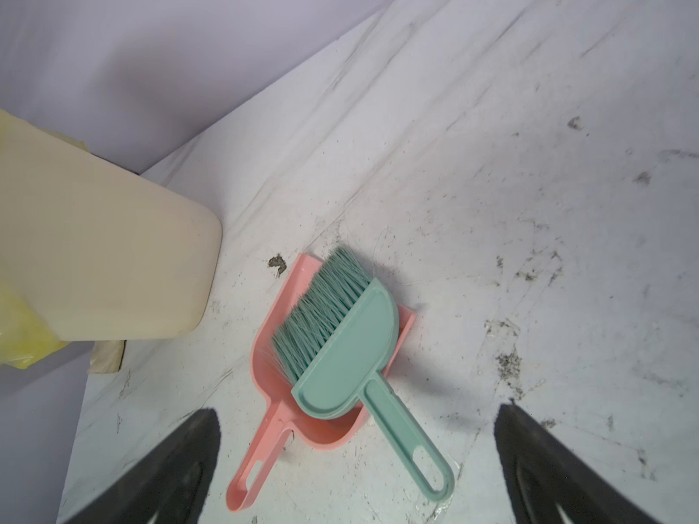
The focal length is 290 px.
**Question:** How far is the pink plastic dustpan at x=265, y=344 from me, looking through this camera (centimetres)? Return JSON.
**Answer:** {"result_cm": 30.9}

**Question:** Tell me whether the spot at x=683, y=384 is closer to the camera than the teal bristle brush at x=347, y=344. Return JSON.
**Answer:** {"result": true}

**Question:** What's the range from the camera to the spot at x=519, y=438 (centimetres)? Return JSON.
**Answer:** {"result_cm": 8.3}

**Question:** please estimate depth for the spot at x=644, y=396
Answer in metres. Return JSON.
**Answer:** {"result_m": 0.163}

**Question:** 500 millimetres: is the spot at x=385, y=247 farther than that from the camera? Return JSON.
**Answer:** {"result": false}

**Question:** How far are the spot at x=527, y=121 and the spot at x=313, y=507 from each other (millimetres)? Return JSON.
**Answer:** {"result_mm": 350}

